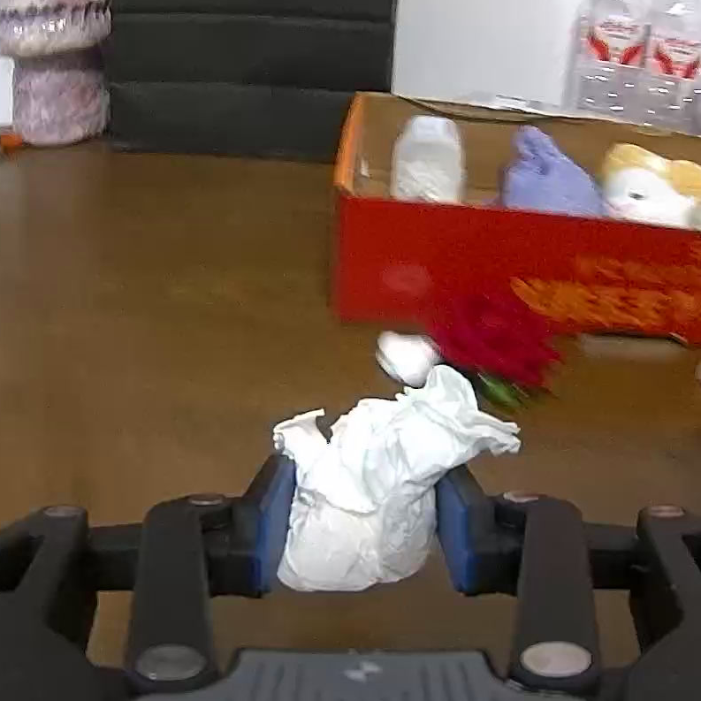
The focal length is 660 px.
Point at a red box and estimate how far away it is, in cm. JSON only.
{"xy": [591, 275], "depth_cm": 31.4}
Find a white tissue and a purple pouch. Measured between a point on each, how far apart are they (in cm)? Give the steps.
White tissue: at (366, 506), depth ≈ 13.4 cm
Purple pouch: at (543, 179), depth ≈ 43.0 cm
Difference in the image plane ≈ 17.5 cm
Depth difference = 43.0 - 13.4 = 29.6 cm
Total distance = √(difference in the image plane² + depth difference²) = √(17.5² + 29.6²) = 34.4 cm
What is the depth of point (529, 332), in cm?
29.0
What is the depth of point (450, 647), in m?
0.18
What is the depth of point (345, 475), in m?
0.14
